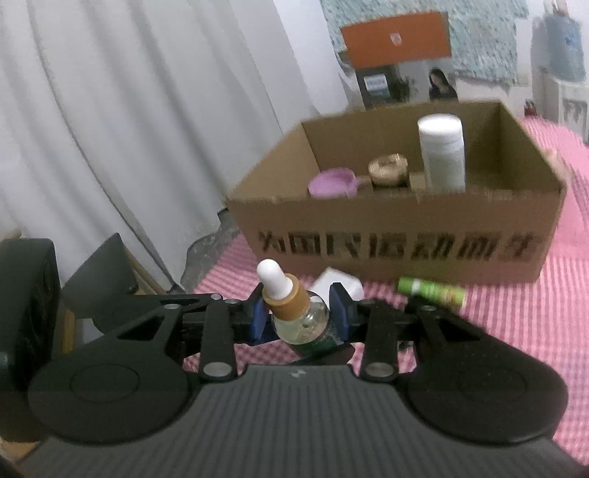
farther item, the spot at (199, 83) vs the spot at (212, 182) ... the spot at (212, 182)
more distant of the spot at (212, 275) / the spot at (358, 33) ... the spot at (358, 33)
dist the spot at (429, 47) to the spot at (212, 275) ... 1.22 meters
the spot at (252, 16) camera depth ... 1.24 meters
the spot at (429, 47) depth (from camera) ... 0.91 meters
